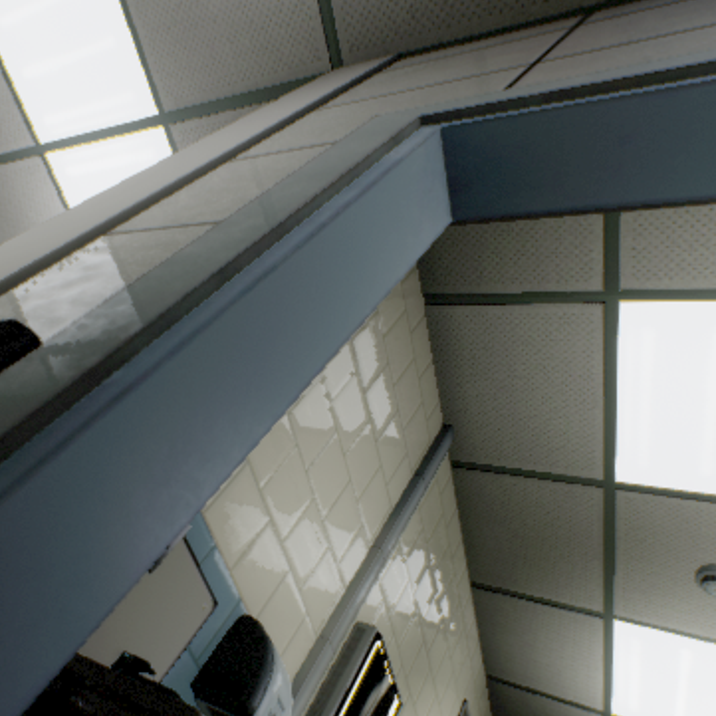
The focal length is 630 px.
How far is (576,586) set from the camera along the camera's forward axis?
144 inches

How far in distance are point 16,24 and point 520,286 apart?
285 centimetres

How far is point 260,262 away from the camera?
0.94 metres

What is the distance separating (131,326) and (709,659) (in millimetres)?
3888

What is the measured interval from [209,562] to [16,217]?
330 cm

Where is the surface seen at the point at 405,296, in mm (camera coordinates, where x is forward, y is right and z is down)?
(2945, 194, -257)

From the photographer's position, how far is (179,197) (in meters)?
1.50

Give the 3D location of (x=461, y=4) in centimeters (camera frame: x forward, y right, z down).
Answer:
(244, 34, -121)

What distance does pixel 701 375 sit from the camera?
2.76 meters

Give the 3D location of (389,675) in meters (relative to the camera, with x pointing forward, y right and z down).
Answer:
(2.77, 0.14, 1.45)

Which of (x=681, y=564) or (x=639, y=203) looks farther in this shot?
(x=681, y=564)

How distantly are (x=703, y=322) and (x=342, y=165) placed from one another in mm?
1961

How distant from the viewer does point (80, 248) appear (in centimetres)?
131

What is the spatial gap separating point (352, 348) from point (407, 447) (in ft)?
2.48

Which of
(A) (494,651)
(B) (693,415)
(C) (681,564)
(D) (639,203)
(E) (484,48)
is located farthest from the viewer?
(A) (494,651)

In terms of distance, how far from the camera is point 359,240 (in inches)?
44.6

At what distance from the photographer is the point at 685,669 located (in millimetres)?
3644

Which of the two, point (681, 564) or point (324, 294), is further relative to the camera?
point (681, 564)

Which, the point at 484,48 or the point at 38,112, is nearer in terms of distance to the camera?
the point at 484,48

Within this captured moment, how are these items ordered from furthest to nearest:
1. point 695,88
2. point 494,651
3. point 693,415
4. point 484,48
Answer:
1. point 494,651
2. point 693,415
3. point 484,48
4. point 695,88

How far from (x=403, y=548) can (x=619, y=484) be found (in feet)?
3.57

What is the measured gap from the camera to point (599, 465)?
3.18 m

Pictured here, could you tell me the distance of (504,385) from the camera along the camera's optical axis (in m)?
3.18
